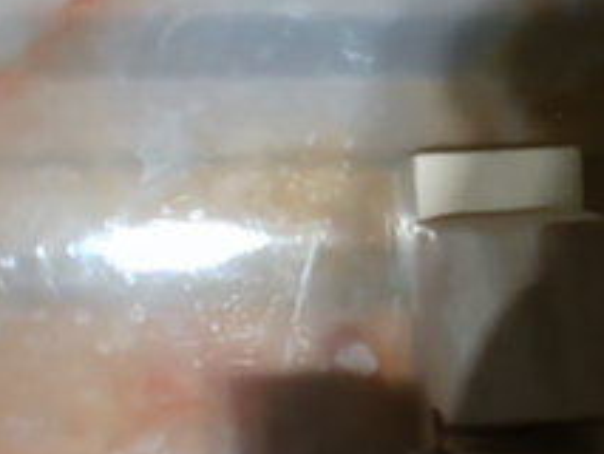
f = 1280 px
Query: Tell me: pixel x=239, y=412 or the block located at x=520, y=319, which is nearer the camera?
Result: The block located at x=520, y=319 is closest.
